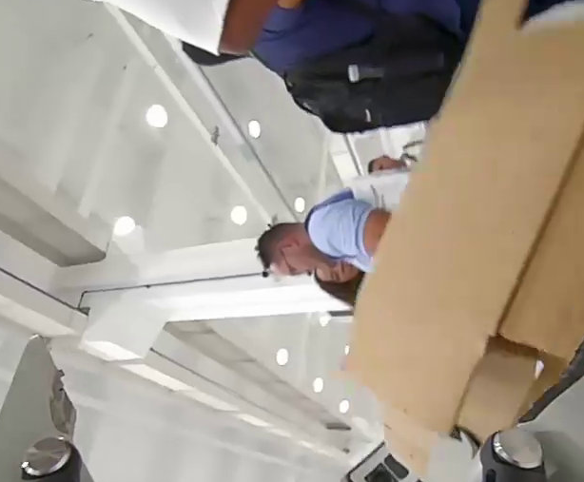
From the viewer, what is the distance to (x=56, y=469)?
76mm

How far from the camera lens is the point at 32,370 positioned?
0.104 meters

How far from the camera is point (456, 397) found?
0.172 m

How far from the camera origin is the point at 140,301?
3.274 metres

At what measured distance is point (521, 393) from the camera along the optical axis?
0.158 m

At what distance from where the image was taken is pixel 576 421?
80 mm

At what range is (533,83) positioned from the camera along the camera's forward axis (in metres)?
0.188

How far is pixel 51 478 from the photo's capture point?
75 millimetres
